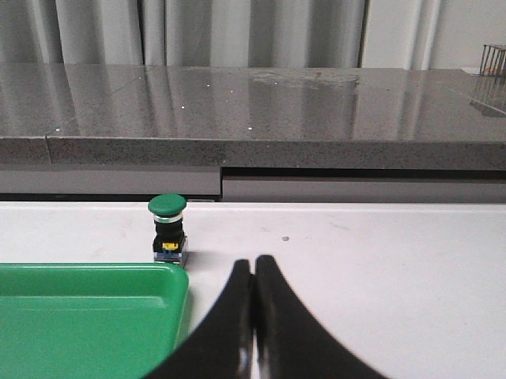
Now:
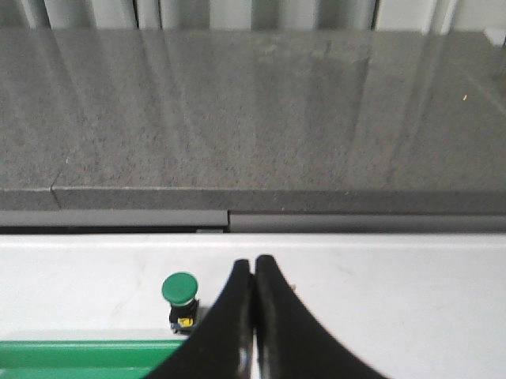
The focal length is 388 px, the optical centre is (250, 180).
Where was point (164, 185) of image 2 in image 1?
[159, 136]
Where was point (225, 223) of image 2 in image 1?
[218, 191]
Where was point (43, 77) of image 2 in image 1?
[51, 85]
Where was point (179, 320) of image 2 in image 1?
[164, 244]
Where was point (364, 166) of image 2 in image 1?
[356, 129]
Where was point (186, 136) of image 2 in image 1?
[182, 113]
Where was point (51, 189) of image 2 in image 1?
[46, 137]
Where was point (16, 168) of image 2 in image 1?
[13, 127]
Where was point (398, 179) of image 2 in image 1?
[389, 136]
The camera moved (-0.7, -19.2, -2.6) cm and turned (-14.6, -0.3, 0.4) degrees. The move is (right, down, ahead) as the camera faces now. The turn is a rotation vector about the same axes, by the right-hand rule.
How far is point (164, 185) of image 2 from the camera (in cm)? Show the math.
Same point in image 1: (159, 136)
Lens distortion: small
With the camera's turn undone = (159, 136) rotated by (14.6, 0.3, -0.4) degrees = (155, 31)
Disparity in y = 31 - 185 = -154 px
Pixels from centre = 31 - 180 = -149 px
Depth = (focal length * move down - pixels from centre * move ahead) / disparity = (388 * (-19.2) - (-149) * (-2.6)) / (-154) = (-7449.6 - 387.4) / (-154) = -7837 / (-154) = 50.9 cm
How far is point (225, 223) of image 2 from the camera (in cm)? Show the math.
Same point in image 1: (218, 191)
Lens distortion: small
With the camera's turn undone = (218, 191) rotated by (14.6, 0.3, -0.4) degrees = (219, 91)
Disparity in y = 91 - 223 = -132 px
Pixels from centre = 91 - 180 = -89 px
Depth = (focal length * move down - pixels from centre * move ahead) / disparity = (388 * (-19.2) - (-89) * (-2.6)) / (-132) = (-7449.6 - 231.4) / (-132) = -7681 / (-132) = 58.2 cm
